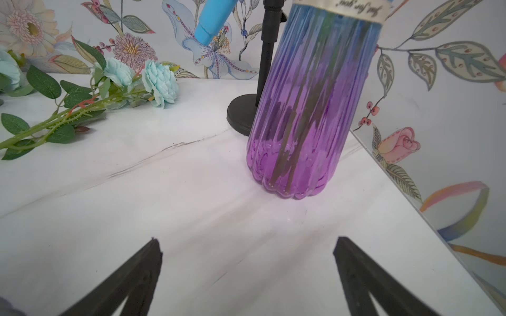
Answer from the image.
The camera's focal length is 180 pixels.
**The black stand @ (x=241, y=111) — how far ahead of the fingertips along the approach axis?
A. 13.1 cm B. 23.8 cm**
B. 23.8 cm

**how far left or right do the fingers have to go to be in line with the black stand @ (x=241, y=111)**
left: 1.2 cm

